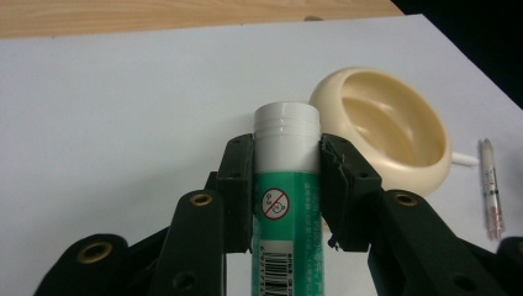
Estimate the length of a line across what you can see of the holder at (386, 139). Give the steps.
True span ~ 9.5 cm
Edge pixels: (331, 76), (443, 179)
Apparent span = sqrt((443 - 331)**2 + (179 - 76)**2) = 152 px
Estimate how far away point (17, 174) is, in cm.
18.1
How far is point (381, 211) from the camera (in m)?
0.069
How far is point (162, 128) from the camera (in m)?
0.230
